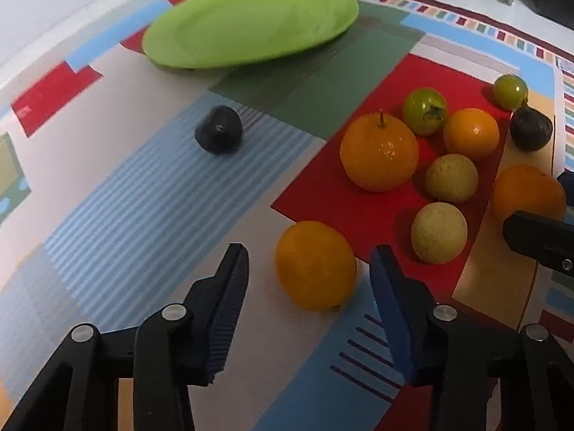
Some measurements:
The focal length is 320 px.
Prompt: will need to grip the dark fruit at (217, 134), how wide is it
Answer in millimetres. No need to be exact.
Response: around 26 millimeters

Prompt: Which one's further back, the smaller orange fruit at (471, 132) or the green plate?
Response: the green plate

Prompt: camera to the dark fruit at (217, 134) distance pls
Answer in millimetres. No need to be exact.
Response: around 178 millimeters

